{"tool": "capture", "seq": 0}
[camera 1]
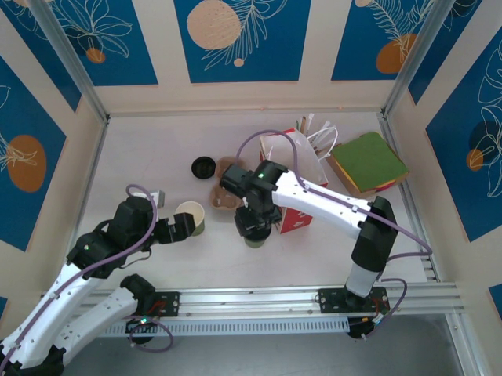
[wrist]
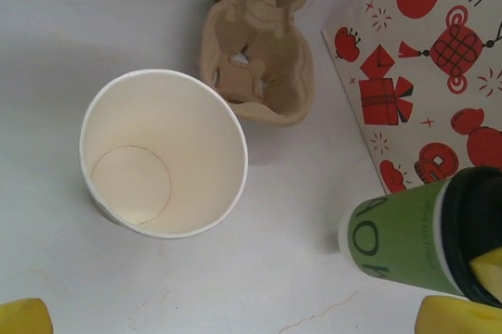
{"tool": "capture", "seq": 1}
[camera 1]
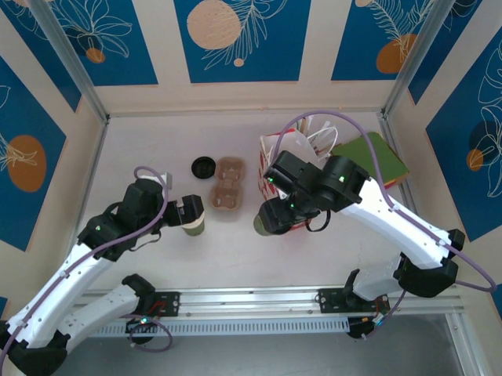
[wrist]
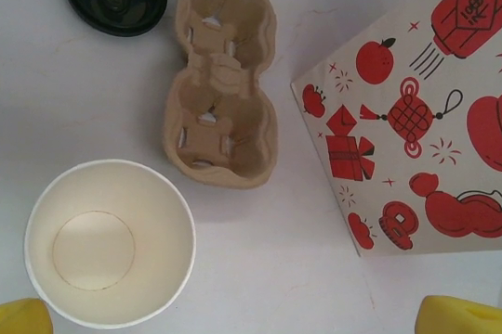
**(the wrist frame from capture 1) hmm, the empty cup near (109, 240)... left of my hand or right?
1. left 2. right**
1.

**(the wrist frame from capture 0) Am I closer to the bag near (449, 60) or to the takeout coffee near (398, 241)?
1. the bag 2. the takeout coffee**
2.

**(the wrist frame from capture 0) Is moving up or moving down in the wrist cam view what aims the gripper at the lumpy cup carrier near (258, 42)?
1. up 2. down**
1.

